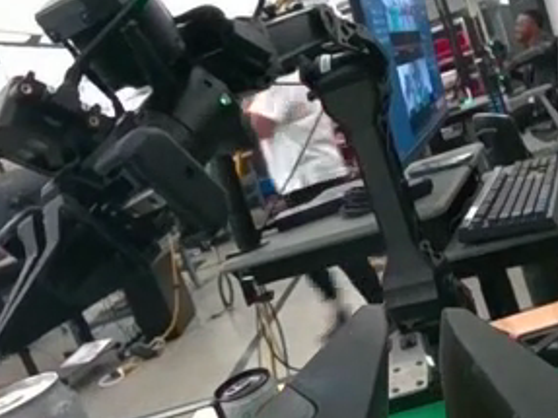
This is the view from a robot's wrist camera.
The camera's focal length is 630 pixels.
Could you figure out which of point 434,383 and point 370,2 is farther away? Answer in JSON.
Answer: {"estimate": "point 370,2"}
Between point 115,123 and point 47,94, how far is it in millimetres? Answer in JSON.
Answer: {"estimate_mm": 39}
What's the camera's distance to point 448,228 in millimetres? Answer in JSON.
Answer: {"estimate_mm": 1076}
